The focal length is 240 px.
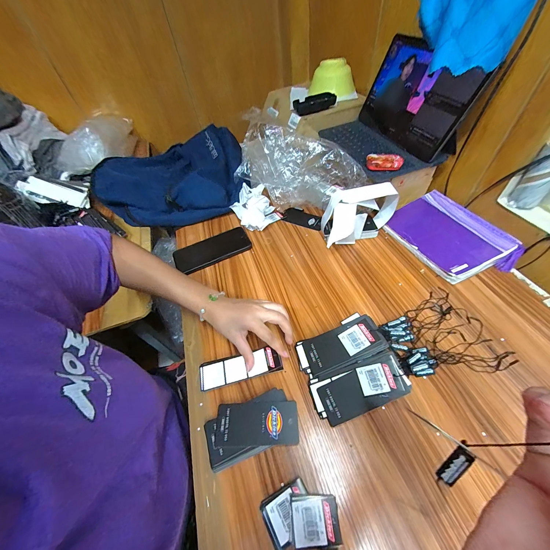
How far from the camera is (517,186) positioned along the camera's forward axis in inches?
16.63

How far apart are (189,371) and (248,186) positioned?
0.455m

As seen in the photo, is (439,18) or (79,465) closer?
(79,465)

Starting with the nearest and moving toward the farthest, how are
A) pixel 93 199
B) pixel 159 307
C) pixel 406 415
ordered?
1. pixel 406 415
2. pixel 159 307
3. pixel 93 199

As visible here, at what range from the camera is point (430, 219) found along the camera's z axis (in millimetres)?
548

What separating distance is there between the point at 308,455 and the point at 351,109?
0.769m

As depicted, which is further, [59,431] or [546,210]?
[546,210]

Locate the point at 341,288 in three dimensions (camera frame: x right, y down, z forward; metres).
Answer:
(0.126, 0.026, 0.451)

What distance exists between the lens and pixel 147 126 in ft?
3.925

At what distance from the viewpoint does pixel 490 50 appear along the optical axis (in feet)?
1.007

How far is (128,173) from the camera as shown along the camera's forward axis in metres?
0.683

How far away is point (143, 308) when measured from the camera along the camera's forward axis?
0.461 m

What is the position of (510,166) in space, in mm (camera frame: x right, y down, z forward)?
(406, -187, 407)

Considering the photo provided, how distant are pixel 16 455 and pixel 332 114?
783mm

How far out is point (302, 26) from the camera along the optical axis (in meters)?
0.860

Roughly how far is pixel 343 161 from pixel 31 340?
1.677 ft

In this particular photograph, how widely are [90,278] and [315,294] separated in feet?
1.136

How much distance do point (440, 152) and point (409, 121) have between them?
0.364 feet

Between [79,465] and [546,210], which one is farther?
[546,210]

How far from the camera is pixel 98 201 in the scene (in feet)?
2.204

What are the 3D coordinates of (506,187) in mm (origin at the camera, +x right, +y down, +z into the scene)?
(419, -159, 428)

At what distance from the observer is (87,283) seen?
29.2 cm

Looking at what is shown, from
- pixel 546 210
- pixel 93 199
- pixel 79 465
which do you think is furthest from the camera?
pixel 93 199
